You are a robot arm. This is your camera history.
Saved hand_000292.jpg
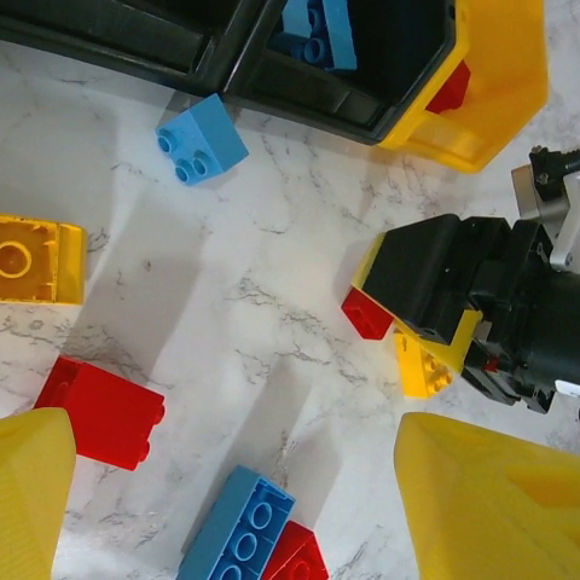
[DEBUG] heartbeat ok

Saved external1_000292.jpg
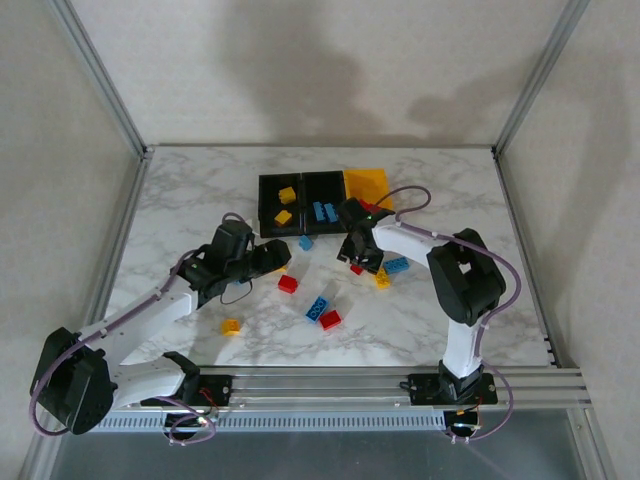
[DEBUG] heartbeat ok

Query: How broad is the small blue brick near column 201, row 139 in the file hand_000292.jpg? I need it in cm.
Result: Around 3.6cm, I'd say.
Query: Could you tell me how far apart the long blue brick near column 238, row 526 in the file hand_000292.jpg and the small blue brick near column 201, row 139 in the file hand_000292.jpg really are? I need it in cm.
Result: They're about 18.6cm apart.
